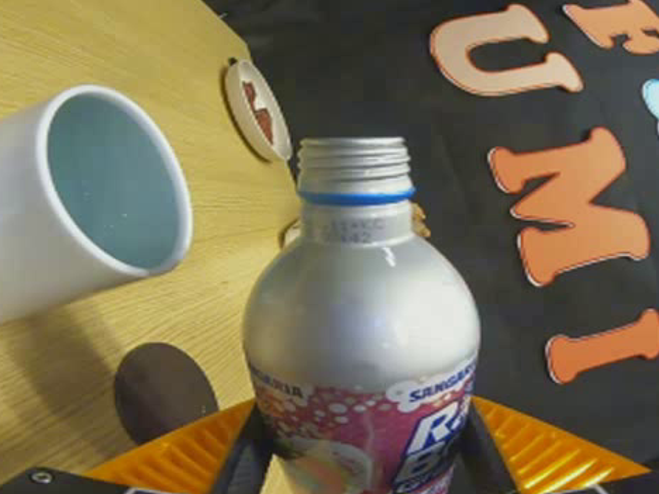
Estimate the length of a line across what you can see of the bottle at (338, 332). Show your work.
Actual span: about 6.2 cm
Edges: (244, 319), (478, 353)
Apparent span = sqrt((478 - 244)^2 + (353 - 319)^2) = 236 px
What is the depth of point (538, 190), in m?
0.75
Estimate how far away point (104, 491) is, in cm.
6.8
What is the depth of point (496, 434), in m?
0.12
